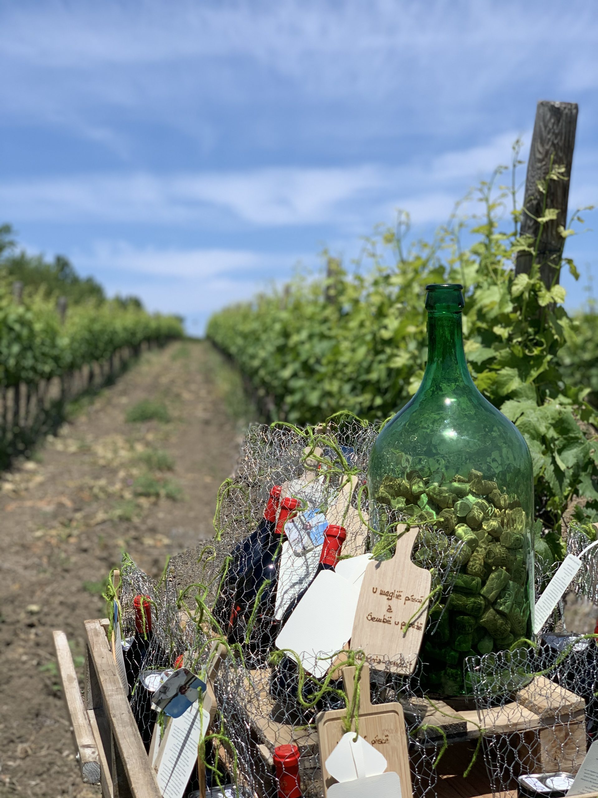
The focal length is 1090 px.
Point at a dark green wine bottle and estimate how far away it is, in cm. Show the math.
Location: (461, 499)
Endpoints: (432, 285), (464, 690)
Size in the image = sqrt((464 - 432)^2 + (690 - 285)^2) = 406 px
Actual size ≈ 52.2 cm
Distance from the camera = focal length * actual size / size in the image = 1090 * 52.2 / 406 = 140.1 cm
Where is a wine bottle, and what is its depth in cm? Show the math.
Location: (289, 664)
Endpoints: (293, 713), (330, 525)
Size in the image = sqrt((330 - 293)^2 + (713 - 525)^2) = 192 px
Actual size ≈ 23.7 cm
Distance from the camera = focal length * actual size / size in the image = 1090 * 23.7 / 192 = 134.5 cm
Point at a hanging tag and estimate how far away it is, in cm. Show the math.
Location: (555, 590)
Endpoints: (533, 633), (575, 556)
Size in the image = sqrt((575 - 533)^2 + (633 - 556)^2) = 88 px
Actual size ≈ 11.9 cm
Distance from the camera = focal length * actual size / size in the image = 1090 * 11.9 / 88 = 147.4 cm
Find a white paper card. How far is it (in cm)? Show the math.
Location: (320, 622)
Endpoints: (303, 666), (341, 576)
Size in the image = sqrt((341 - 303)^2 + (666 - 576)^2) = 98 px
Actual size ≈ 11.7 cm
Distance from the camera = focal length * actual size / size in the image = 1090 * 11.7 / 98 = 130.1 cm
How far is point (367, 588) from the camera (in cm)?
130.0
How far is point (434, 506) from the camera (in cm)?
138.5
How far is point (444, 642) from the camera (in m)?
1.376
